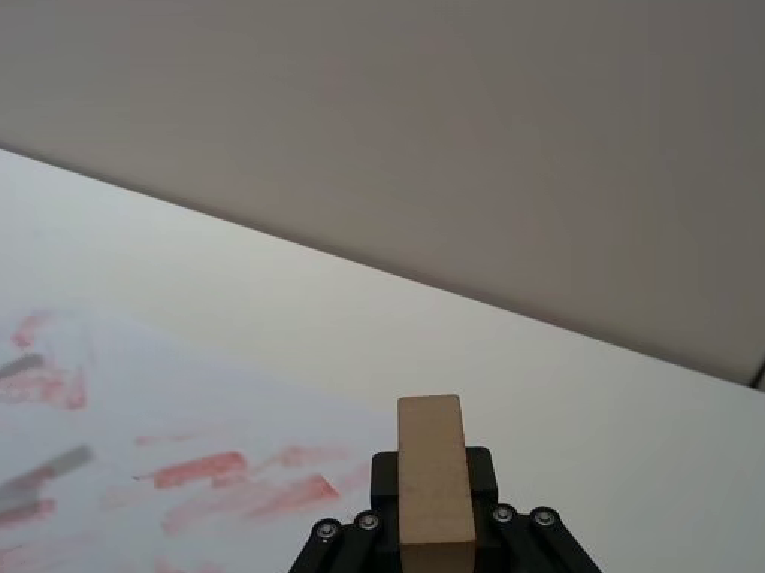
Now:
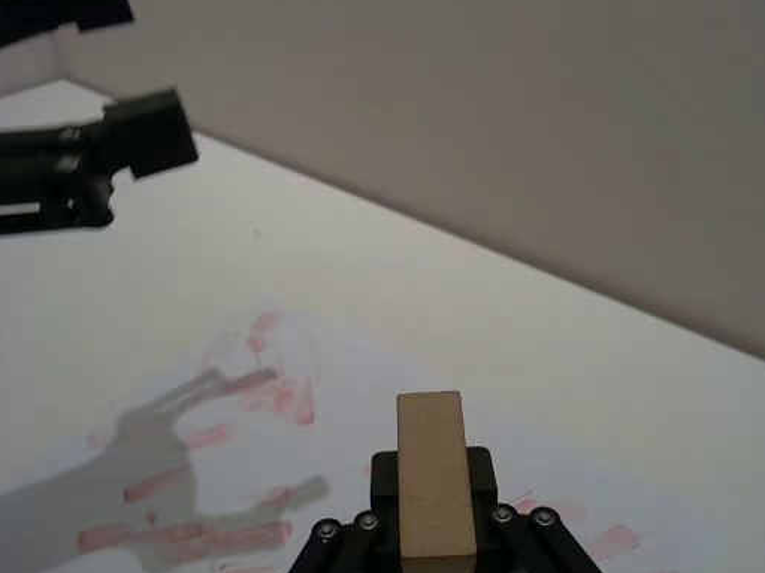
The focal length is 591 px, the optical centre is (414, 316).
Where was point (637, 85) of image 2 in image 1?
[374, 81]
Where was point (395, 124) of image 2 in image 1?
[173, 124]
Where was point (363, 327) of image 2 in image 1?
[142, 315]
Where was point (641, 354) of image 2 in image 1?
[406, 319]
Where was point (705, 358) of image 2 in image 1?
[460, 319]
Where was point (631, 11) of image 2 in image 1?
[358, 15]
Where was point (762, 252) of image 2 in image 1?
[493, 222]
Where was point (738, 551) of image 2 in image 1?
hidden
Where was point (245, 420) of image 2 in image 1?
[8, 411]
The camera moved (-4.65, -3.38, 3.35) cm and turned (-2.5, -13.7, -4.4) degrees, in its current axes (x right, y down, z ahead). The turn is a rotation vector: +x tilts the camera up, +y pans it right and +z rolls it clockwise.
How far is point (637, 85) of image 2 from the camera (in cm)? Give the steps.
Same point in image 1: (374, 81)
Lens distortion: small
Corrected for the turn = (374, 81) rotated by (2.5, 13.7, 4.4) degrees = (537, 49)
Disparity in x = 537 − 637 = -100 px
Pixels from centre = 537 − 414 = 123 px
Depth = (focal length × move right − pixels from centre × move ahead) / disparity = (591 × (-4.65) − 123 × 3.35) / (-100) = (-2748.15 − 412.05) / (-100) = -3160.2 / (-100) = 31.6 cm
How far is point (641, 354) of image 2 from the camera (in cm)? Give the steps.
Same point in image 1: (406, 319)
Lens distortion: small
Corrected for the turn = (406, 319) rotated by (2.5, 13.7, 4.4) degrees = (550, 298)
Disparity in x = 550 − 641 = -91 px
Pixels from centre = 550 − 414 = 136 px
Depth = (focal length × move right − pixels from centre × move ahead) / disparity = (591 × (-4.65) − 136 × 3.35) / (-91) = (-2748.15 − 455.6) / (-91) = -3203.75 / (-91) = 35.2 cm
